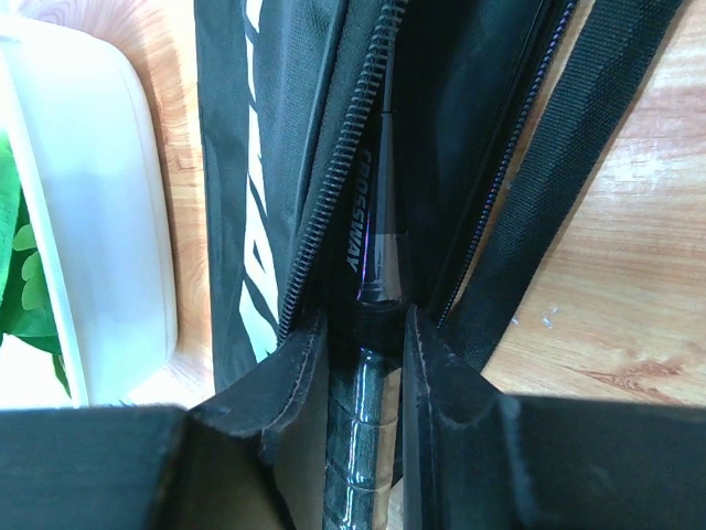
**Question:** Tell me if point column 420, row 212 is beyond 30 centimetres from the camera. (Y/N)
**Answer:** N

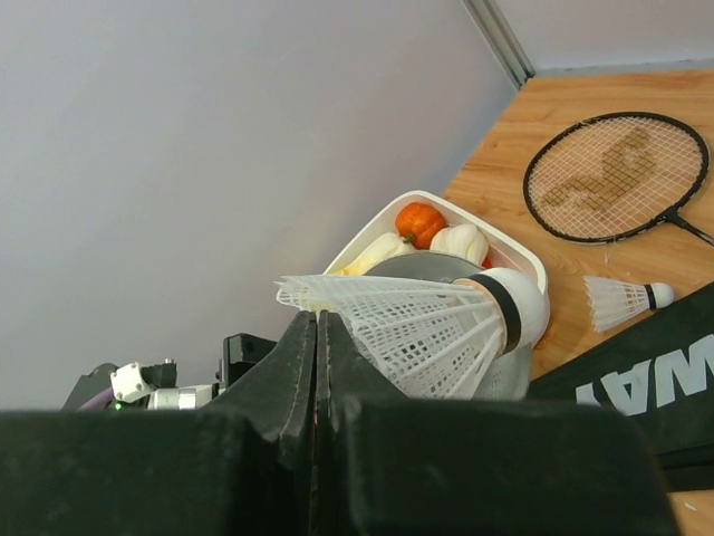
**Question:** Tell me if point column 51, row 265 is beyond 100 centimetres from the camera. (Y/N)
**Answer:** N

